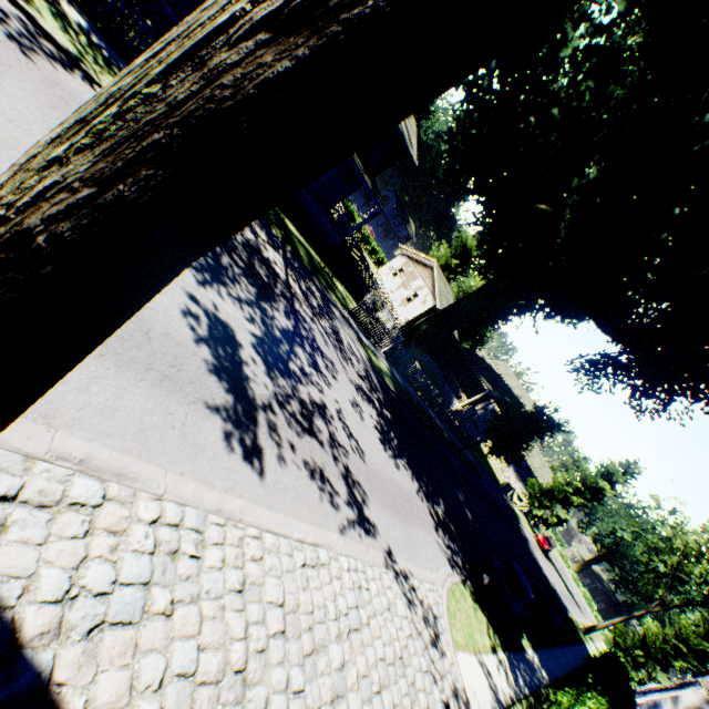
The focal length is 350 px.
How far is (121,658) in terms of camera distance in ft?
10.5

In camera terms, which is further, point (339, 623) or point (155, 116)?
point (339, 623)

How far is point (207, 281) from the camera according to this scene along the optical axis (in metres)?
8.13

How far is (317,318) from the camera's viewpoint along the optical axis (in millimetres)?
13961

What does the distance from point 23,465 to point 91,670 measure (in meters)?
1.89

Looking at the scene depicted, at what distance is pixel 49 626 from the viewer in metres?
2.93

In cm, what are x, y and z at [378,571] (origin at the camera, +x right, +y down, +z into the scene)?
(53, 486, 795)

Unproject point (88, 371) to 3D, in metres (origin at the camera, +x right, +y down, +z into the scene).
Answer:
(-3.33, 0.21, 4.43)

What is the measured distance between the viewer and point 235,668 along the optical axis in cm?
405

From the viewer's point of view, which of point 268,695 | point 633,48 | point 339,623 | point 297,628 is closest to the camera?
point 268,695

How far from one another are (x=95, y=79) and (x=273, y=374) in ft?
26.7

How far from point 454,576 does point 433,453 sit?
7.81 meters

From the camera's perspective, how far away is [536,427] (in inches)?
976

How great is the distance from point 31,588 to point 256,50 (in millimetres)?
4185

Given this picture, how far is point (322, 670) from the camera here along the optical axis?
5.11 m

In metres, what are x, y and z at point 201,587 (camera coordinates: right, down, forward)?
(-1.82, 2.77, 4.21)

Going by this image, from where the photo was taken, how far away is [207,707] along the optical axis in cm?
362

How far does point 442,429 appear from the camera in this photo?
26.4 meters

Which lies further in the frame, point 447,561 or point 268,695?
point 447,561

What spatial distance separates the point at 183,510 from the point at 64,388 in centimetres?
203

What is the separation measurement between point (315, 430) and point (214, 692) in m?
5.45

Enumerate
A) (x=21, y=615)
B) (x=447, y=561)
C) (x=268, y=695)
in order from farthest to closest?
1. (x=447, y=561)
2. (x=268, y=695)
3. (x=21, y=615)

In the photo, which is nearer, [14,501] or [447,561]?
[14,501]
